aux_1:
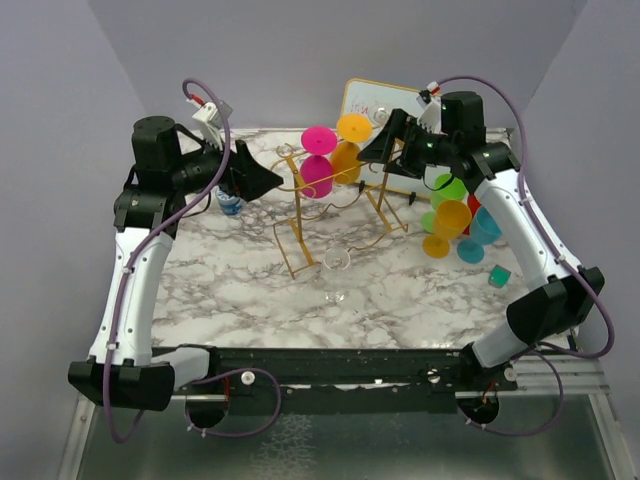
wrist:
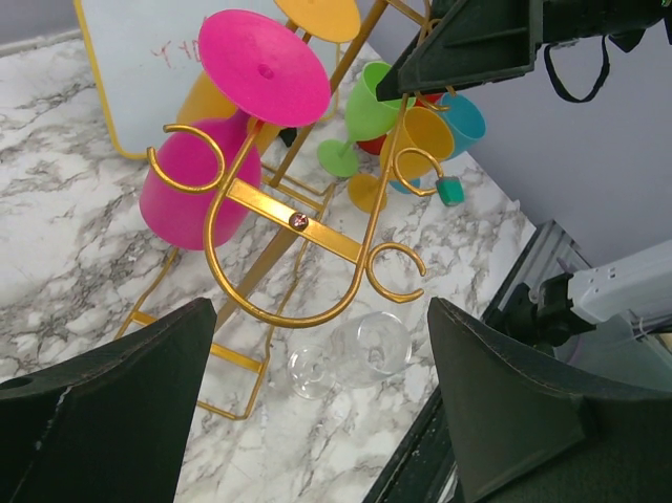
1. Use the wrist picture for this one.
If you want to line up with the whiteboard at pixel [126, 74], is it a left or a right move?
Left
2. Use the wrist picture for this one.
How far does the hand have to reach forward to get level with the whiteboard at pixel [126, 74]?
15 in
